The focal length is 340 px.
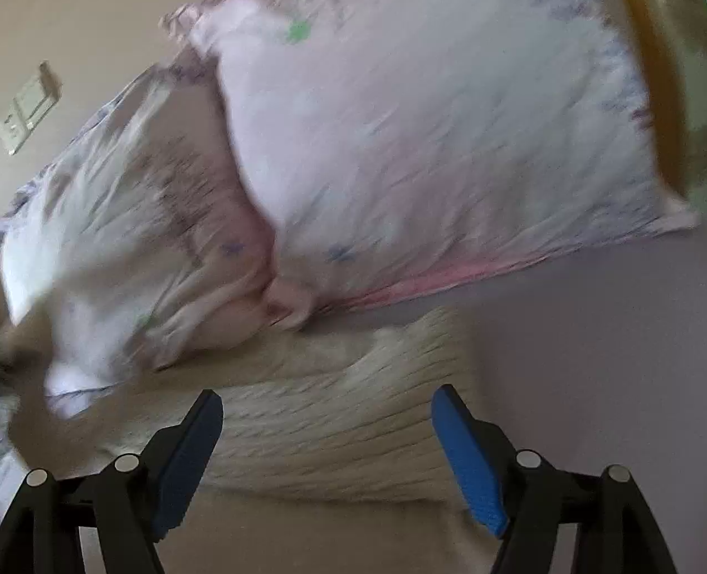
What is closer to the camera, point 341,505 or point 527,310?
point 341,505

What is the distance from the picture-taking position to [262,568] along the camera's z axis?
0.156m

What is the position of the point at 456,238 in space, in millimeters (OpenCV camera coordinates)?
(88, -42, 286)

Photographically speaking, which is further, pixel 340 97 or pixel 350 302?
pixel 350 302

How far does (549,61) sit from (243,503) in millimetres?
401

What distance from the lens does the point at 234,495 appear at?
0.210m

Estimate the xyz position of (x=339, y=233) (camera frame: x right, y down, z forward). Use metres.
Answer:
(-0.012, -0.045, 0.291)

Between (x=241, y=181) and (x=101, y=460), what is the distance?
36.0 centimetres

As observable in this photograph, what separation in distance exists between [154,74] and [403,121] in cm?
28.1

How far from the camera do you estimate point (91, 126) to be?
29.8 centimetres

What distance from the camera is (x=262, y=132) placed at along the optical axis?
27.7cm

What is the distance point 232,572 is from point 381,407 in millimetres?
159

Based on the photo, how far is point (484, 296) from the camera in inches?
11.56

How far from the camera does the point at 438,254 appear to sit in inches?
11.76

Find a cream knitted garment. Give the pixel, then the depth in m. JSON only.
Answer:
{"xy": [329, 414], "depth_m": 0.246}

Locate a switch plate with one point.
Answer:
(28, 108)

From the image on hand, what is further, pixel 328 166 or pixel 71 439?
pixel 71 439

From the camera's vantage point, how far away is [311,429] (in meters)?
0.241

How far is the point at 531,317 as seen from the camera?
253mm
